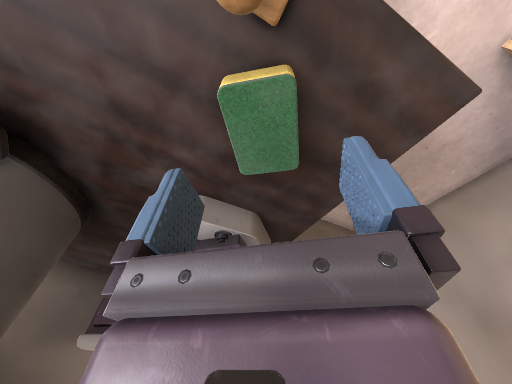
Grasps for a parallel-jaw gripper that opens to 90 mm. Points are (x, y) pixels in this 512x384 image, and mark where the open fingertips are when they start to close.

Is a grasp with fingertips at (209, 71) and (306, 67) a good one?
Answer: No

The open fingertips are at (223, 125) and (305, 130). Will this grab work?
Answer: Yes

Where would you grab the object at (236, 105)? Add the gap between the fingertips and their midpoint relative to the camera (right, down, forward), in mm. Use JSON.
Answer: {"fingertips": [[222, 128], [306, 115]], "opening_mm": 86, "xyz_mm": [7, -71, 208]}

